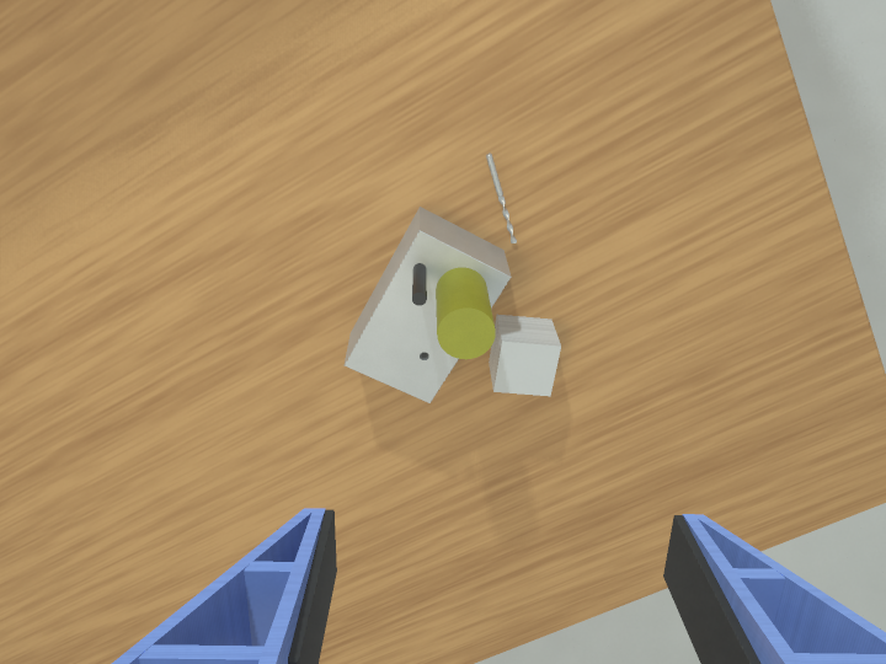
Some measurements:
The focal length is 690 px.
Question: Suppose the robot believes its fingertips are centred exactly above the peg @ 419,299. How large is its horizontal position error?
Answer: approx. 9.3 cm

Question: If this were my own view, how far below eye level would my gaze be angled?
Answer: approx. 62 deg

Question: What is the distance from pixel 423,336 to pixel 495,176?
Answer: approx. 11.1 cm

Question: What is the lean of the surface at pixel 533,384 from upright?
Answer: approx. 90 deg

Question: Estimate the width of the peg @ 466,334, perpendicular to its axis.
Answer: approx. 3.2 cm

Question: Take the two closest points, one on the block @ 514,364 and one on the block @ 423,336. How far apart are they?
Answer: approx. 2.0 cm

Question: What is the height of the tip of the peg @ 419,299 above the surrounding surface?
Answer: approx. 4.2 cm

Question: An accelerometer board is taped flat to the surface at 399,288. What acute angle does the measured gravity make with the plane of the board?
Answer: approx. 90 deg

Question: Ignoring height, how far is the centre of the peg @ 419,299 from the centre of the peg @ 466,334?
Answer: approx. 3.0 cm

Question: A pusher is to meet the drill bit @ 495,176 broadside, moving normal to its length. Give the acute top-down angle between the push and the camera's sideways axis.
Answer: approx. 15 deg

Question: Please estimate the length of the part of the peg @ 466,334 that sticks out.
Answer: approx. 5.6 cm

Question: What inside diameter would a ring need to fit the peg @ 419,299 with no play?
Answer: approx. 0.8 cm

